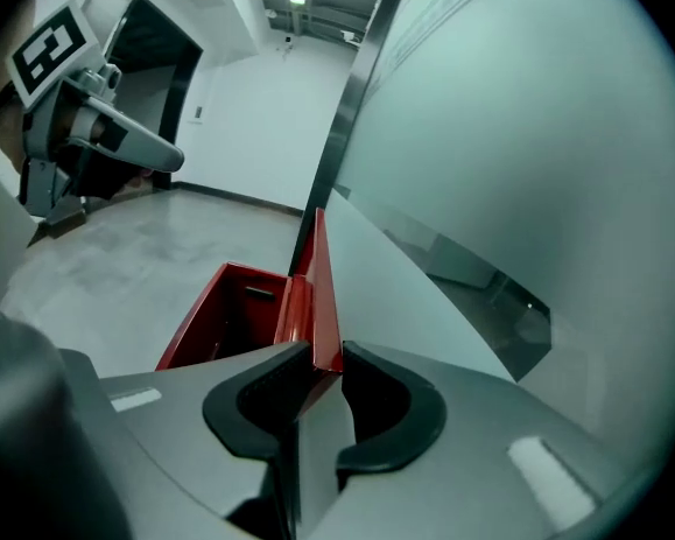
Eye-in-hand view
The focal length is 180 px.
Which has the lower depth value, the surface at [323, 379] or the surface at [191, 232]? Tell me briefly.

the surface at [323, 379]

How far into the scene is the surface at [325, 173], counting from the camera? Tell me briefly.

Roughly 0.81 m.

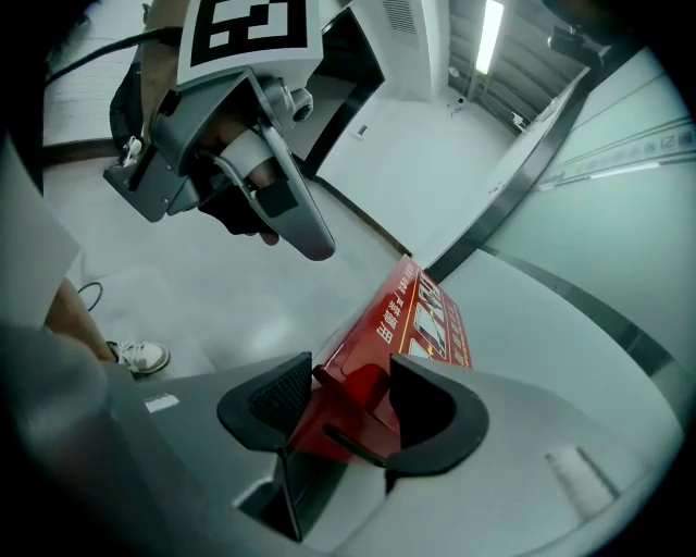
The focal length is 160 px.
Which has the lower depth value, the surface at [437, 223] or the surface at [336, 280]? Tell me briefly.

the surface at [336, 280]

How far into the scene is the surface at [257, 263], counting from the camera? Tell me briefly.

Roughly 0.89 m.

